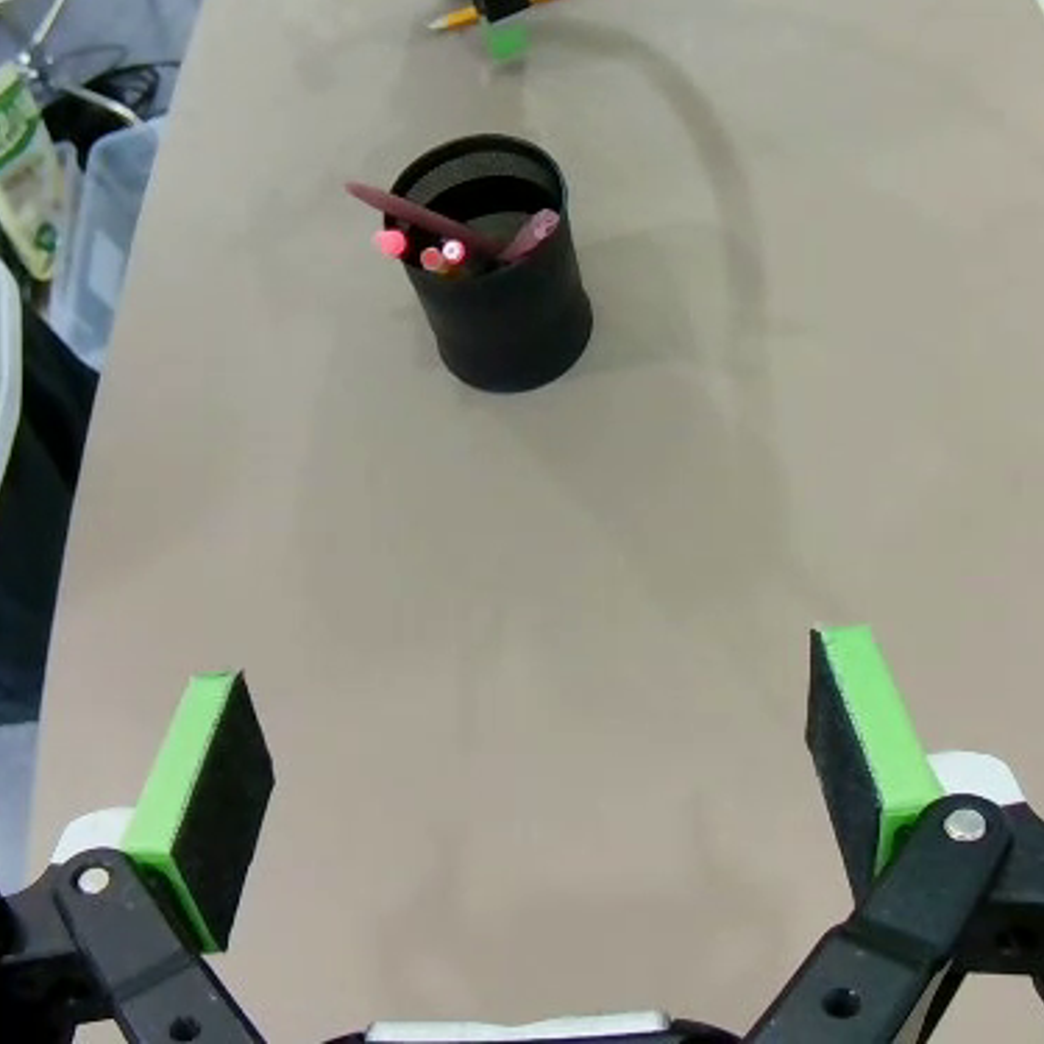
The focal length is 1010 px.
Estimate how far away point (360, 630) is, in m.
0.460
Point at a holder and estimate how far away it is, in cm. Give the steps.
Location: (516, 324)
Opposite edges: (453, 144), (546, 382)
Apparent size = sqrt((546 - 453)^2 + (382 - 144)^2) = 256 px
Physical size: about 12.6 cm
Depth = focal length * physical size / apparent size = 1010 * 12.6 / 256 = 49.7 cm
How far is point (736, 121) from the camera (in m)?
0.569
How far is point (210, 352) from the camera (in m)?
0.556
